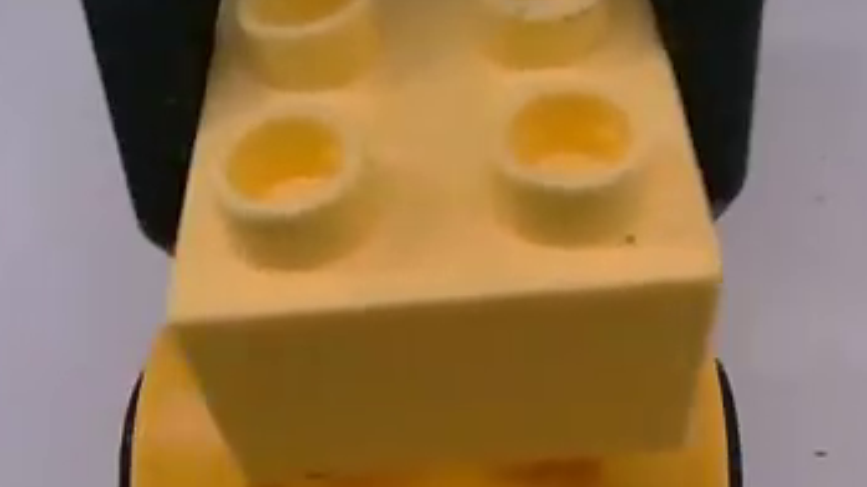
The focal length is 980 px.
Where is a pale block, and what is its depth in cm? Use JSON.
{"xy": [443, 356], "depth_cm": 6.0}
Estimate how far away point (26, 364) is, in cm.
14.0
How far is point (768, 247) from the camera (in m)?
0.144
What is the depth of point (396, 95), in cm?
6.6
